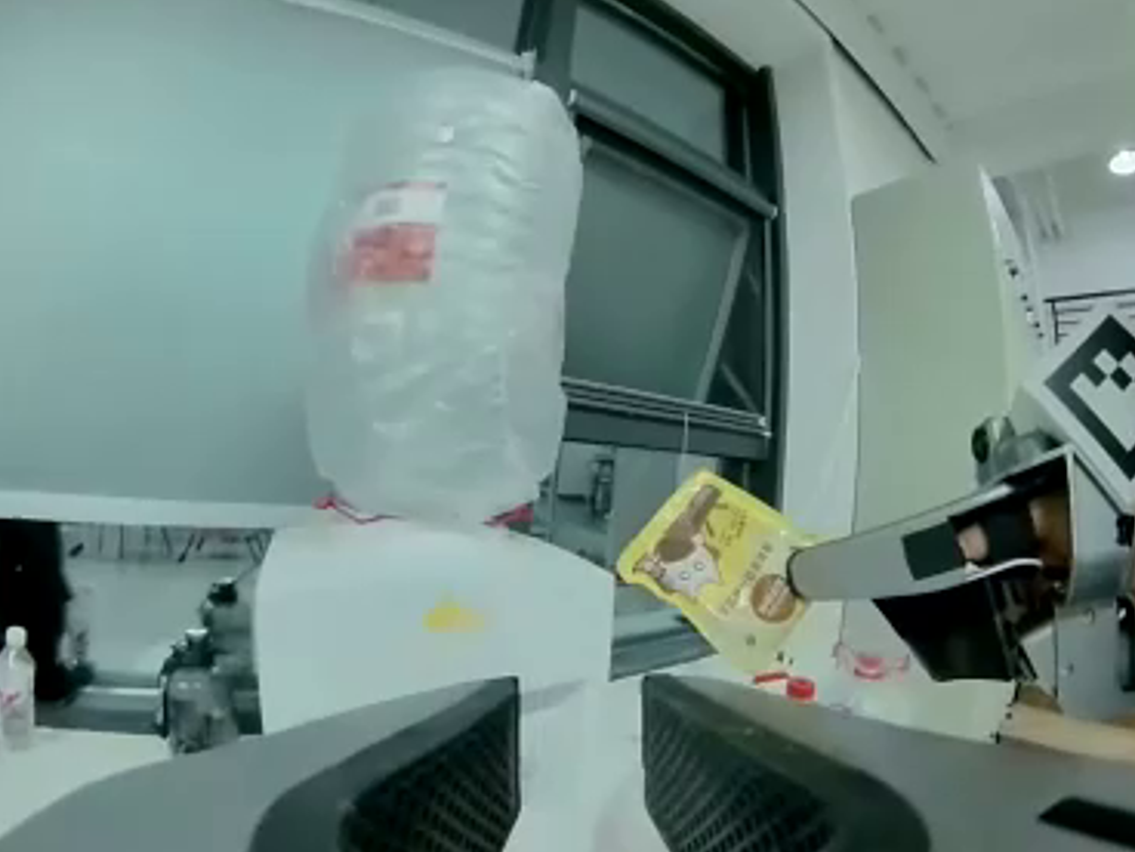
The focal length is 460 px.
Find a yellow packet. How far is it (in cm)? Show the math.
Position in the image: (717, 551)
Endpoints: (657, 512), (796, 620)
Size in the image = sqrt((796 - 657)^2 + (620 - 512)^2) = 176 px
True size ≈ 9.0 cm
Distance from the camera = focal length * true size / size in the image = 460 * 9.0 / 176 = 23.5 cm
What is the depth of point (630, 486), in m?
1.766
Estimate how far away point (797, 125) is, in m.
1.541
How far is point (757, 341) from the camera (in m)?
1.586
